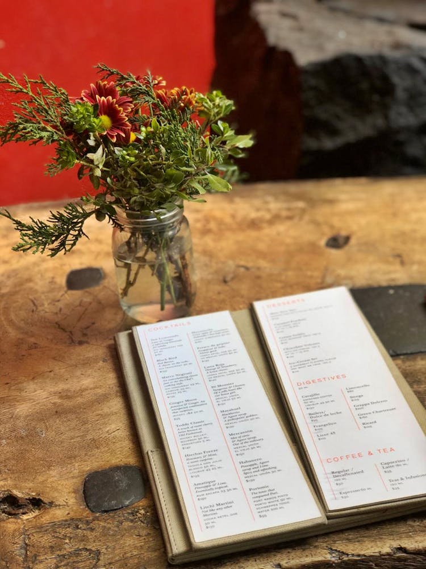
Looking at this photo, what's the depth of the jar rim at <151, 217>? Tell me briefly.
Approximately 97.2cm.

How wide should I open the fingers to get around the glass mason jar at <154, 265>? Answer in a sentence.
I'd estimate 8.1cm.

Give me the longest visible dimension of the jar rim at <151, 217>. Tell me briefly.
around 6.6cm

Compute the norm of the vector from the dark stone piece on table at <113, 488> to the jar rim at <151, 217>. Tell me briefly.
Roughly 26.9cm.

